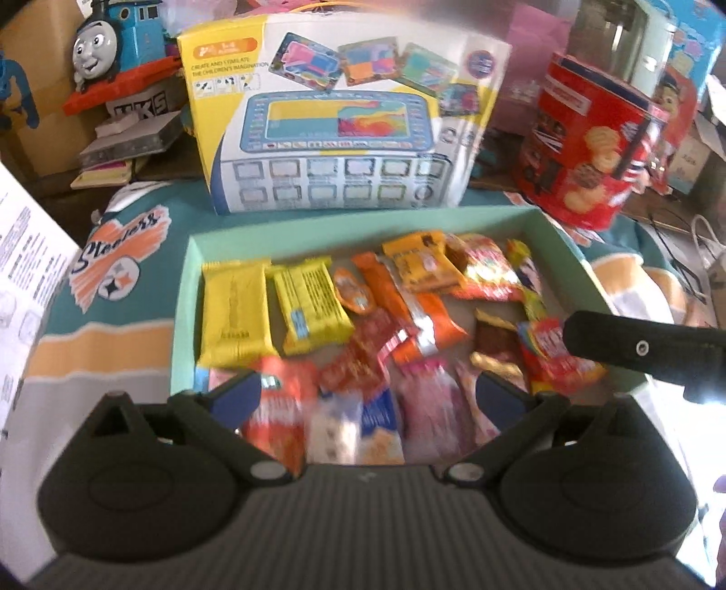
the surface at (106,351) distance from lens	0.256 m
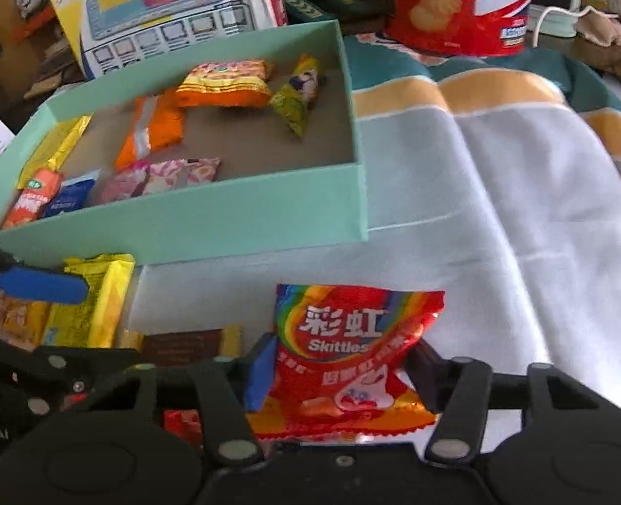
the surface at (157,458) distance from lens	0.050 m
